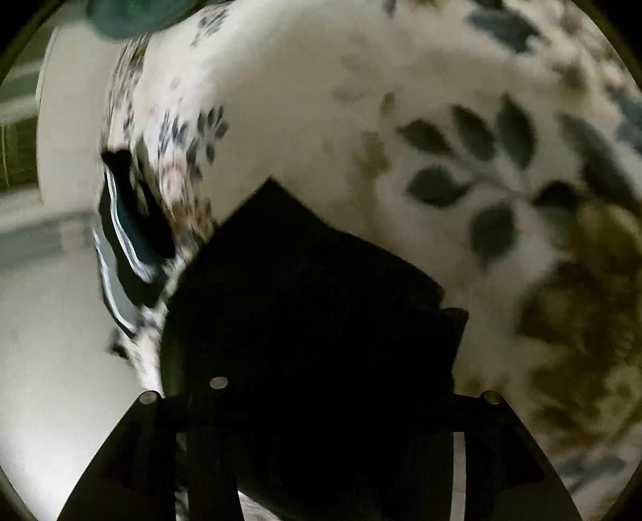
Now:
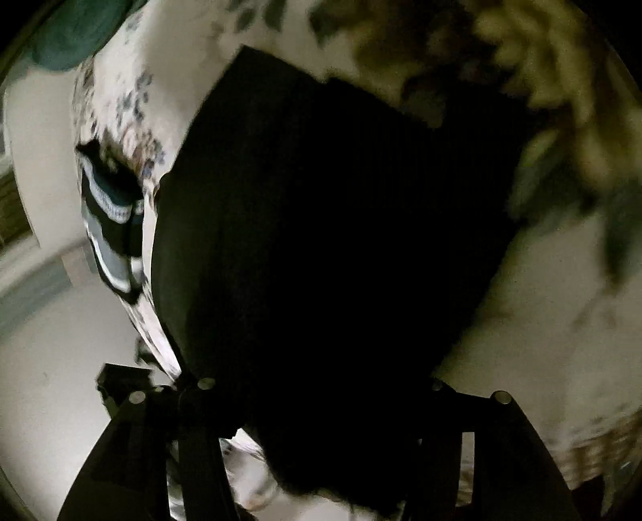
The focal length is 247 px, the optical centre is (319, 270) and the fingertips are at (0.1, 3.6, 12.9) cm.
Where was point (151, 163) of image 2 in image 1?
[199, 240]
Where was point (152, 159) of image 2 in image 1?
[203, 239]
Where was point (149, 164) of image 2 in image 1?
[197, 239]
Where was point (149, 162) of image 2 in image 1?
[197, 237]
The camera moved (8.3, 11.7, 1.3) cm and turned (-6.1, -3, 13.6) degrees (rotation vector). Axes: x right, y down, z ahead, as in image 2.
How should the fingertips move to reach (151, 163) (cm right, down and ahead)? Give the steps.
In image 1: (199, 240)
Lens distortion: too large to triangulate
Estimated depth ≈ 21.3 cm
Right of the camera ≈ -19.2 cm
Down from the camera ≈ -12.2 cm
From the fingertips = (right, down, depth) - fingertips = (-19.2, -12.2, 21.3) - (0.1, 3.6, 12.9) = (-19.3, -15.8, 8.4) cm
Between the fingers? no
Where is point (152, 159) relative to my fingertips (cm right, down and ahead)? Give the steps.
In image 1: (203, 239)
Lens distortion: too large to triangulate
Estimated depth ≈ 20.8 cm
Right of the camera ≈ -18.6 cm
Down from the camera ≈ -12.4 cm
From the fingertips = (right, down, depth) - fingertips = (-18.6, -12.4, 20.8) - (0.1, 3.6, 12.9) = (-18.7, -16.0, 7.9) cm
Between the fingers? no
